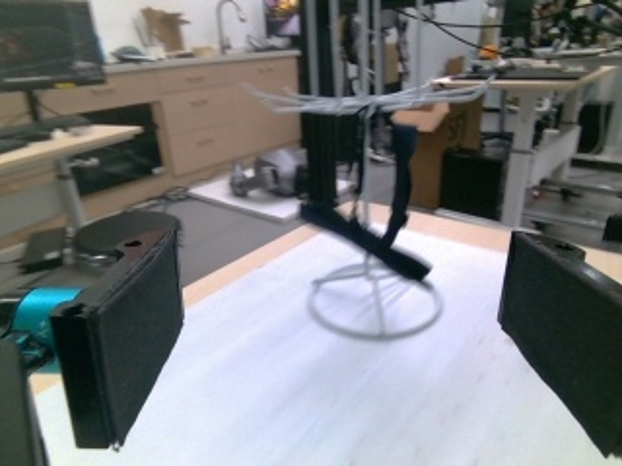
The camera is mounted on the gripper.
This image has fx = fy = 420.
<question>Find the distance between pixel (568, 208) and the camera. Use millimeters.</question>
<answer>Approx. 2285 millimeters</answer>
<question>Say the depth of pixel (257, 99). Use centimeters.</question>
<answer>Approx. 332.0 centimeters</answer>
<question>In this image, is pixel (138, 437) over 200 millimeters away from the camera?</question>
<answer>Yes</answer>
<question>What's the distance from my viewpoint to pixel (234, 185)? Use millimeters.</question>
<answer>Approx. 2681 millimeters</answer>
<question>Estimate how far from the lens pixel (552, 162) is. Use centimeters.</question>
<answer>Approx. 215.2 centimeters</answer>
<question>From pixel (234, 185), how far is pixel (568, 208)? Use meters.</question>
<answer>Approx. 1.917 meters</answer>
